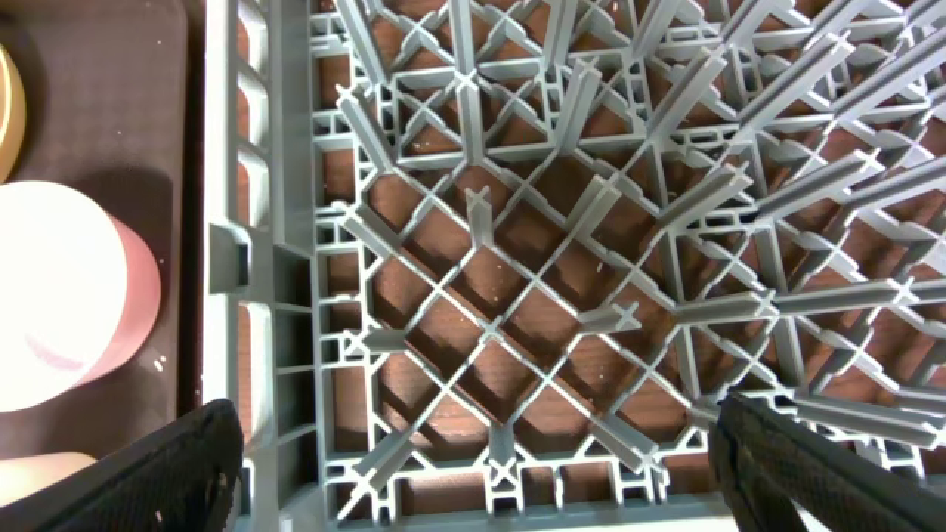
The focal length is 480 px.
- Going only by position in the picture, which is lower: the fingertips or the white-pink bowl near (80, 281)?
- the fingertips
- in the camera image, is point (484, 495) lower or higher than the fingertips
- lower
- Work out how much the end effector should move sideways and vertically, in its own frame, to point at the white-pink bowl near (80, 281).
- left 23.8 centimeters; down 5.9 centimeters
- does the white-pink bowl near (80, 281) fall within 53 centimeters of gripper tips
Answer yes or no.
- yes
